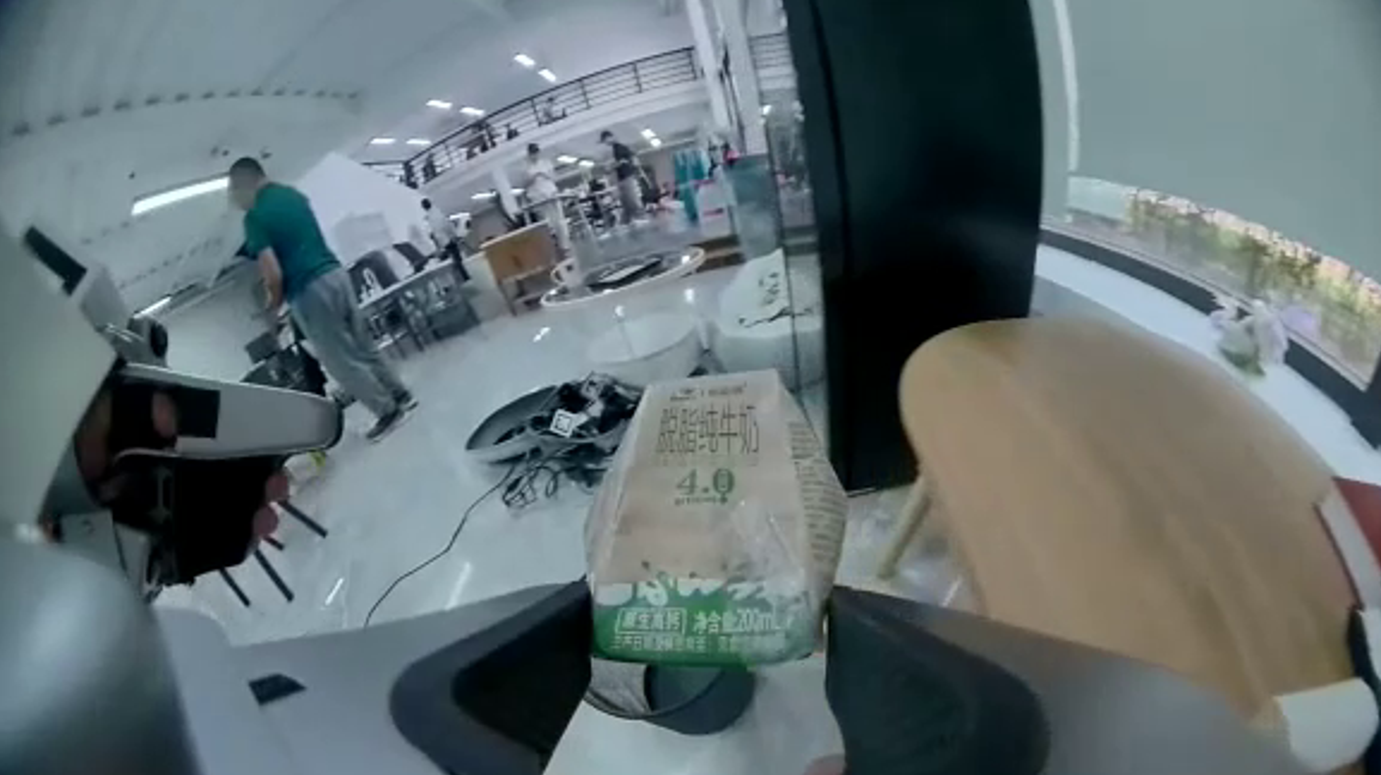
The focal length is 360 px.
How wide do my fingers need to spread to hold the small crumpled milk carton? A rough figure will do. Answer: 7cm.
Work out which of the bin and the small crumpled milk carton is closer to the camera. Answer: The small crumpled milk carton.
